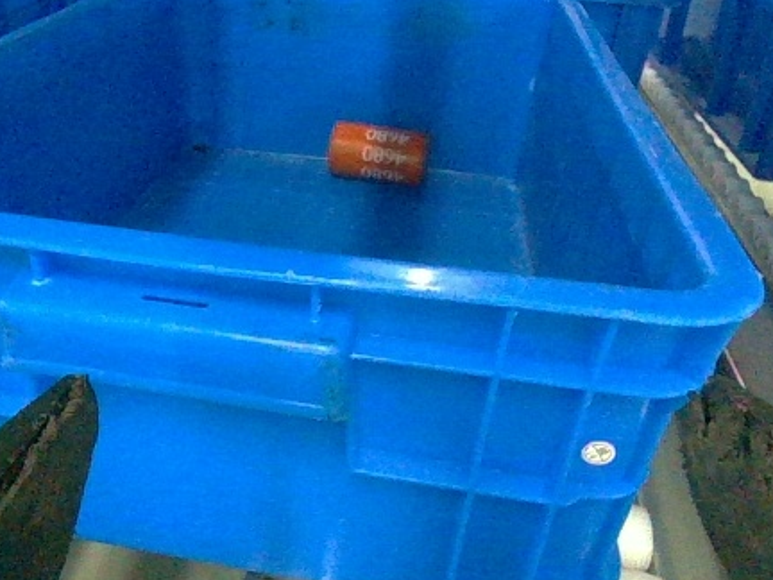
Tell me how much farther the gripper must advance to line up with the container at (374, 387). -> 8.5 cm
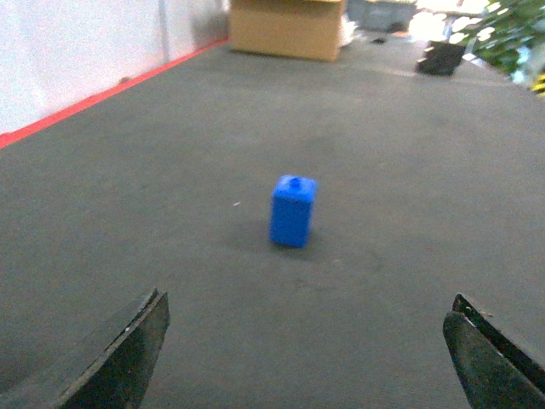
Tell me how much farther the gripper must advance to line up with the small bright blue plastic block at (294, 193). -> 26.4 cm
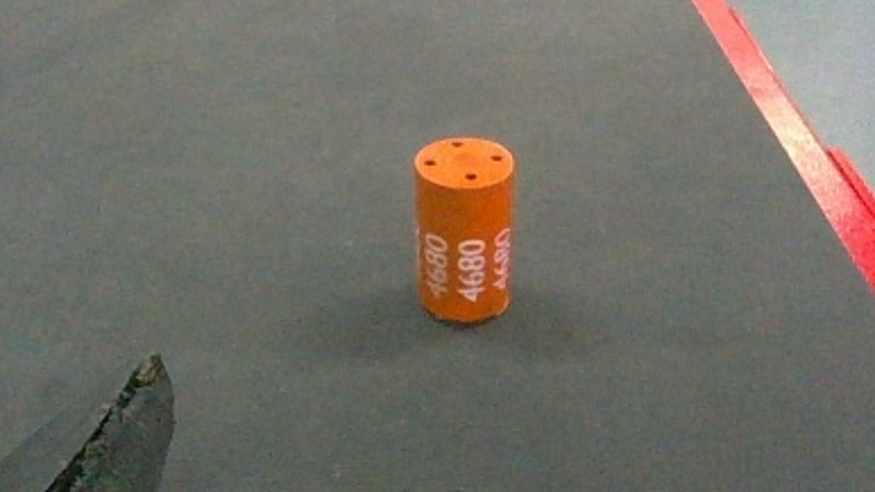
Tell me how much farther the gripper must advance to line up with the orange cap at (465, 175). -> 27.2 cm
